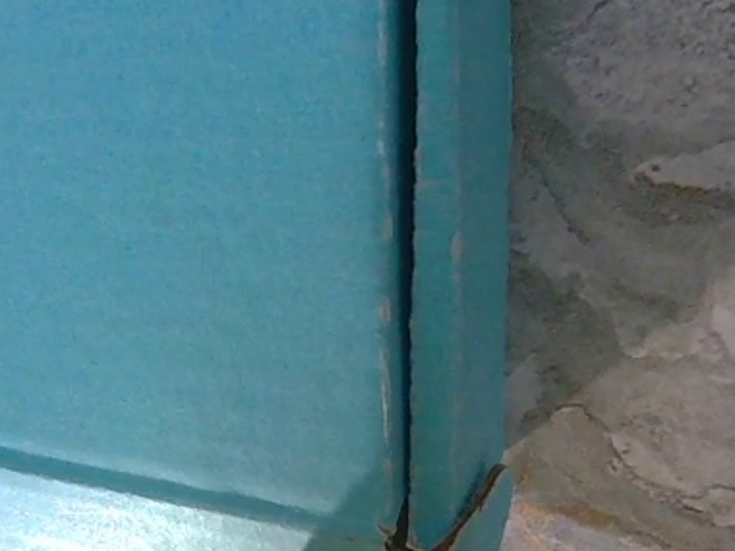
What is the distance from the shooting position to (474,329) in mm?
86

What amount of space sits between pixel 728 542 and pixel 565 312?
0.123 feet

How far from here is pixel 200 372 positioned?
89 mm

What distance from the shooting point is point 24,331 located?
0.326 feet

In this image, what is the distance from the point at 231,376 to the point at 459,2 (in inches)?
1.86

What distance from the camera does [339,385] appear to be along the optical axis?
8.2 cm

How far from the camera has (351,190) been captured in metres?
0.080

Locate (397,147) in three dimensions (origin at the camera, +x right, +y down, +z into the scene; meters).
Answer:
(0.003, -0.013, 0.079)

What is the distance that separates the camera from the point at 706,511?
0.097m

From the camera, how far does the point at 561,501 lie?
105 mm

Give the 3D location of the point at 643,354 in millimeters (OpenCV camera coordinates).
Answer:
(36, 10, 97)

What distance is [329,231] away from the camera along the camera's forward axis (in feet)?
0.267

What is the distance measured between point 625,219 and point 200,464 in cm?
6.0

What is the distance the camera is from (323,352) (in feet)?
0.271

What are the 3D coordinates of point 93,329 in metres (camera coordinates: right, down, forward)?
(-0.035, 0.007, 0.095)

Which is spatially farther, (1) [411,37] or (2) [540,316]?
(2) [540,316]

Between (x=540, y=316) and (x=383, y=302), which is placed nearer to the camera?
(x=383, y=302)

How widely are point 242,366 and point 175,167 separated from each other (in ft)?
0.080

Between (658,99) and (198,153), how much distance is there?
0.054 metres
